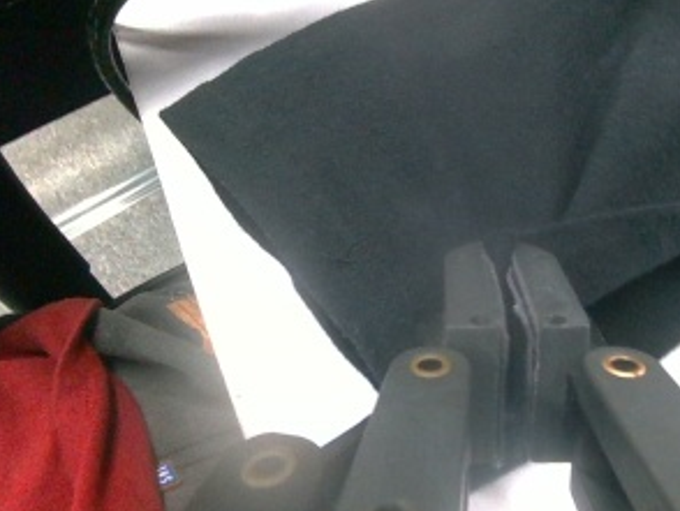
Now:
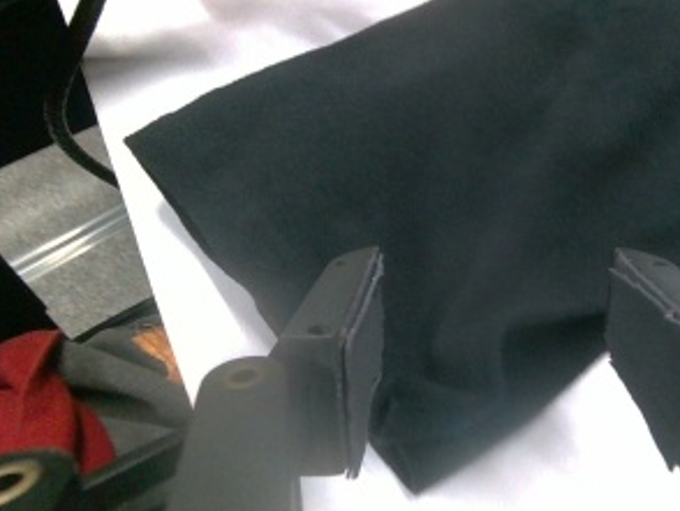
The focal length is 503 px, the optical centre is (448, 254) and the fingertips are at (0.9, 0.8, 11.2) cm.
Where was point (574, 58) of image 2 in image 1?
[643, 21]
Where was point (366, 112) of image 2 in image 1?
[429, 81]
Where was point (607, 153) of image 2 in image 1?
out of view
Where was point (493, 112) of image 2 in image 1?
[563, 80]
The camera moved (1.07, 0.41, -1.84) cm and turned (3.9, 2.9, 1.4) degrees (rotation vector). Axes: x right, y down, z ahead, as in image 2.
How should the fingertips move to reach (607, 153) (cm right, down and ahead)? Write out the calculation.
Match in image 1: out of view, so can't triangulate
Depth ≈ 20.5 cm
Right of the camera = (x − centre x) × depth / focal length = (607 − 448) × 20.5 / 503 = 6.5 cm
Down from the camera = (y − centre y) × depth / focal length = (153 − 254) × 20.5 / 503 = -4.1 cm
Offset = (right, down, depth) − fingertips = (6.5, -4.1, 20.5) − (0.9, 0.8, 11.2) = (5.6, -4.9, 9.3) cm
Would the fingertips close on that exact spot? no
